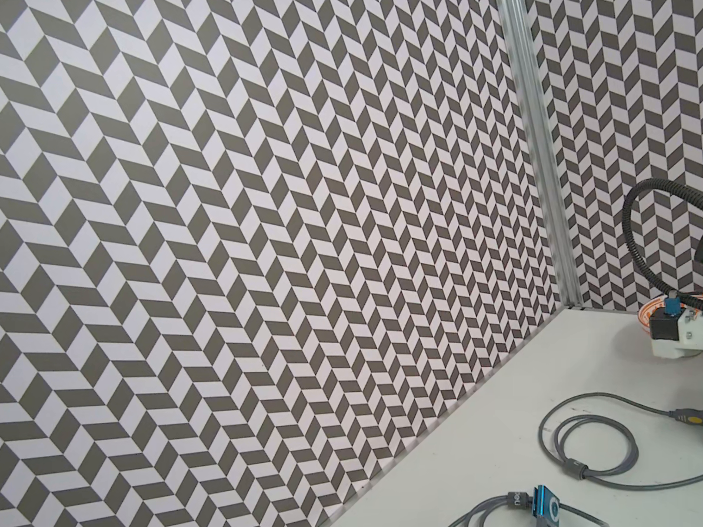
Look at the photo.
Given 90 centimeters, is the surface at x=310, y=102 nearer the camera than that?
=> yes
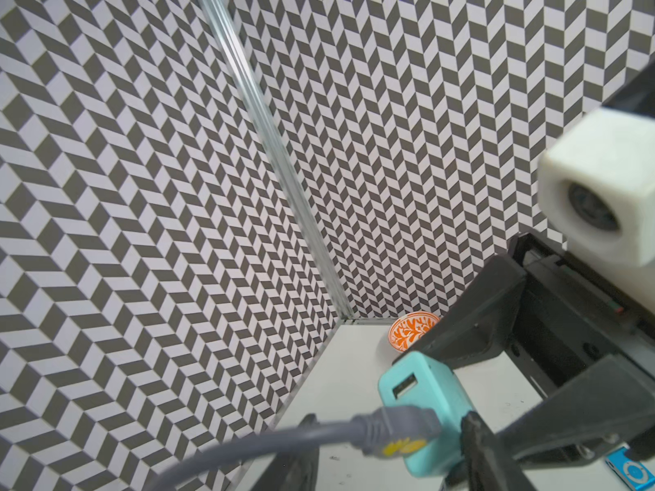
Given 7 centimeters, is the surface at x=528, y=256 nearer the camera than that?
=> no
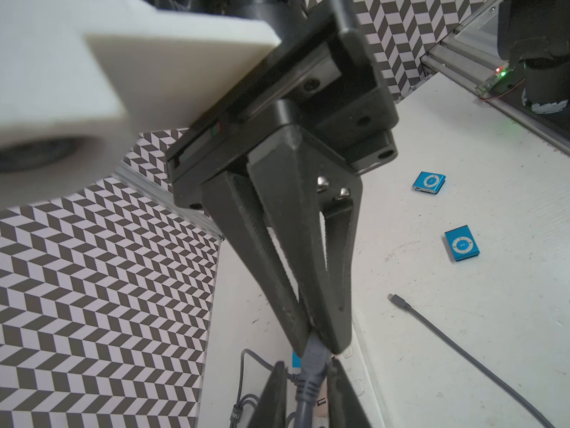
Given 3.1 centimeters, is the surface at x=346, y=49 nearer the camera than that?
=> no
